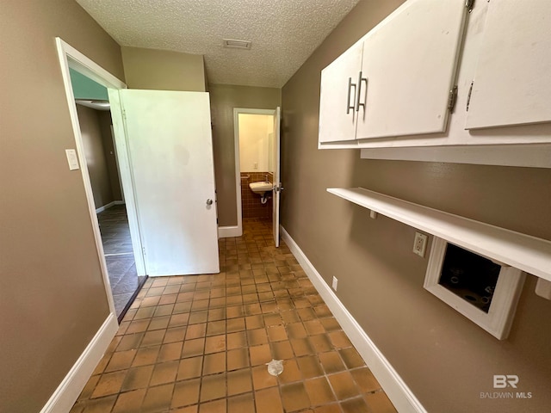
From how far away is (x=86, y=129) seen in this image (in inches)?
184

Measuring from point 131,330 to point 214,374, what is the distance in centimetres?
86

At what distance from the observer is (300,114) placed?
2572mm

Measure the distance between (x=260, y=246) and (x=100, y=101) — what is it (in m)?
4.20

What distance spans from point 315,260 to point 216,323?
115 centimetres

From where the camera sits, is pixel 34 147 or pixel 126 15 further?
pixel 126 15

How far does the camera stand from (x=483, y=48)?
520 mm

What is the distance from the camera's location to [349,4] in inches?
57.6

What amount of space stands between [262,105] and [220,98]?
0.63 meters

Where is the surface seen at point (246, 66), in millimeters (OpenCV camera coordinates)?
(-342, -1661, 2525)

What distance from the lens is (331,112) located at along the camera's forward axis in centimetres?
126

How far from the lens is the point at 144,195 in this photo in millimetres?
2256

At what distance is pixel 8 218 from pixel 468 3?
182 centimetres

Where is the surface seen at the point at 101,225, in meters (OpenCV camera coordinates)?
(-3.33, 0.37, 4.06)

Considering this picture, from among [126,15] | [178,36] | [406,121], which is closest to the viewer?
[406,121]

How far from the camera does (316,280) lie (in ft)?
7.47

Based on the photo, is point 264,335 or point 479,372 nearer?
point 479,372

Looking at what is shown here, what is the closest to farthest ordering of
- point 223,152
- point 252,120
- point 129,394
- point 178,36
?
point 129,394 → point 178,36 → point 223,152 → point 252,120

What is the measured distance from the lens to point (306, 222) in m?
2.59

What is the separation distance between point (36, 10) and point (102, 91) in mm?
2624

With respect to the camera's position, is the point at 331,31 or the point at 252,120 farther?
the point at 252,120

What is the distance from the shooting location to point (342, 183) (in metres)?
1.74

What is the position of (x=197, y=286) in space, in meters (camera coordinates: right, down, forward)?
(-0.85, 0.88, 2.32)
